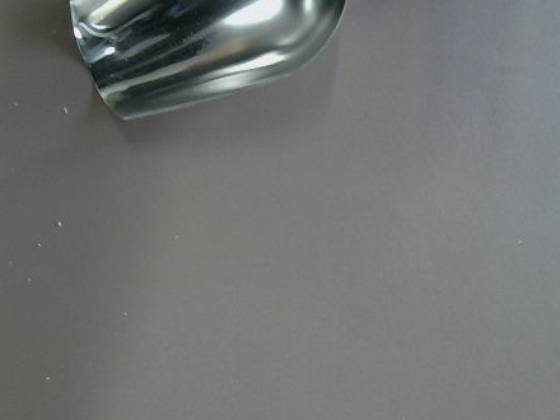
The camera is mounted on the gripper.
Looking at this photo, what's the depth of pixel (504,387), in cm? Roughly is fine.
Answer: 33 cm
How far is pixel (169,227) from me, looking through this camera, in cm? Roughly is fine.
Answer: 32 cm
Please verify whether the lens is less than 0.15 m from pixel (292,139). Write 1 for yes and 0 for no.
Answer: 0
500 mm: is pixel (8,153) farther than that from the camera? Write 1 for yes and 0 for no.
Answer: 0
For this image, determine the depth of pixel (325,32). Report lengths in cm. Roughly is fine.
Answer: 28 cm
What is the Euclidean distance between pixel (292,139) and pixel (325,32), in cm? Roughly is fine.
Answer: 6 cm
